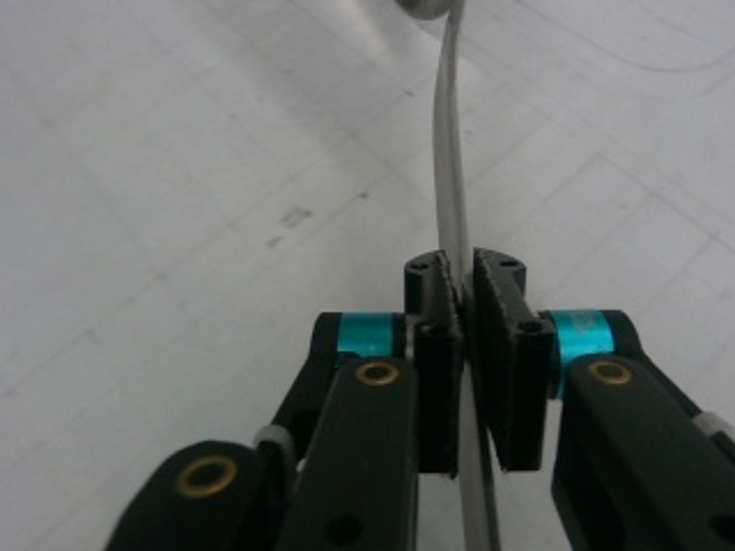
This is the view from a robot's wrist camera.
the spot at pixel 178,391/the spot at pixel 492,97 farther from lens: the spot at pixel 492,97
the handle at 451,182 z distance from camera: 142 millimetres
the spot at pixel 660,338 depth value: 117 millimetres
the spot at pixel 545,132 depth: 146 millimetres
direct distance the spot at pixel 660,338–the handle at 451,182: 69 millimetres
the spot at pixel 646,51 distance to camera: 153 millimetres
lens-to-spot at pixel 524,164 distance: 142 millimetres
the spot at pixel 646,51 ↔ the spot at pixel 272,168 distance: 125 millimetres
